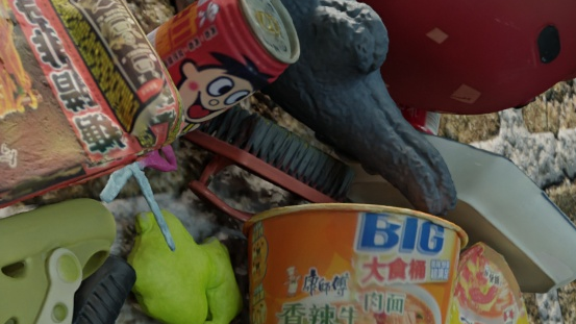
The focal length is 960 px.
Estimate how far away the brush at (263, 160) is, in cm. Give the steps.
Edges: (203, 124), (345, 200)
True size across the view ≈ 11.3 cm
Size in the image = √((345 − 203)² + (200 − 124)²) = 161 px
Depth = focal length × true size ÷ size in the image = 960 × 11.3 ÷ 161 = 67.4 cm
